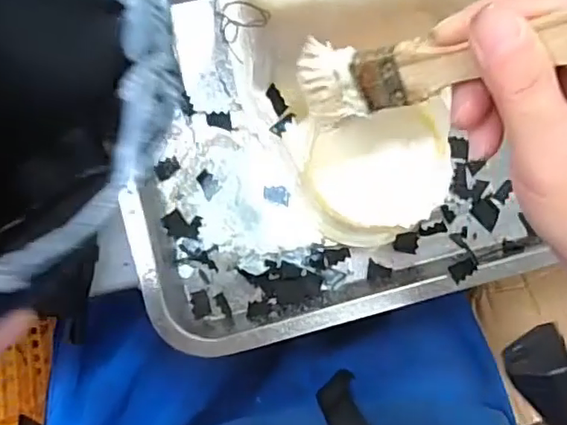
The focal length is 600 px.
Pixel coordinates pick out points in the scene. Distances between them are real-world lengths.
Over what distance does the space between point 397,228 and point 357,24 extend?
4.67 inches

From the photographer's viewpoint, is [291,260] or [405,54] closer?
[405,54]

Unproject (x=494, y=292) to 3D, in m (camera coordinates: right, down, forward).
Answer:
(0.187, 0.071, 0.514)

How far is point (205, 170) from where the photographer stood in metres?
0.404

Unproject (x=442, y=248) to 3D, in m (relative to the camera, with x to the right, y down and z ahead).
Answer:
(0.108, 0.025, 0.400)

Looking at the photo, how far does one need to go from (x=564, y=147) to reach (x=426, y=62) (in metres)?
0.057

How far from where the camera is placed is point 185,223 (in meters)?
0.398

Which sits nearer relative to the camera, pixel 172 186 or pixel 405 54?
pixel 405 54

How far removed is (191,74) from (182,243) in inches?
4.54

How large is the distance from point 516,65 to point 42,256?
0.147 m

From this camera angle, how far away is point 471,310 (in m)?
0.508

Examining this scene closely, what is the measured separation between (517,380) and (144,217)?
23.8 cm

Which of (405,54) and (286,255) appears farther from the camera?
(286,255)

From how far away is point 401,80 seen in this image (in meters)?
0.222

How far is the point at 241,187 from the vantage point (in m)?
0.404

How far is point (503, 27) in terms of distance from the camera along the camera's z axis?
0.612 ft

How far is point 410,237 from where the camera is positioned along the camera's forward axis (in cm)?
39.8

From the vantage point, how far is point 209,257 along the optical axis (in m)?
0.396

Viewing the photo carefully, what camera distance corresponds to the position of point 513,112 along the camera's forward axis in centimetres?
18.9

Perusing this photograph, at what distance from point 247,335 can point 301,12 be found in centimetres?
19.4

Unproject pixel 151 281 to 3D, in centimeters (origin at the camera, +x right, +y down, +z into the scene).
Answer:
(-8.1, 4.4, 37.4)
